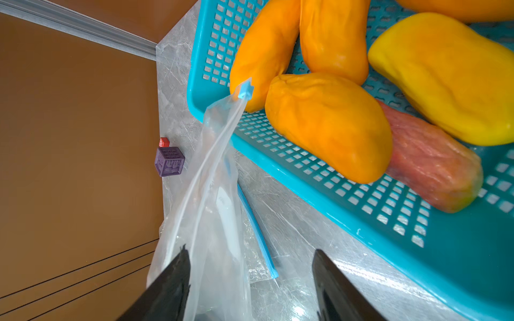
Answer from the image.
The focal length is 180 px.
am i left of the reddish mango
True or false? True.
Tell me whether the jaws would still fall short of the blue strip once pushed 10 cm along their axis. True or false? True.
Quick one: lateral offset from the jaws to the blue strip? Right: 0.3 cm.
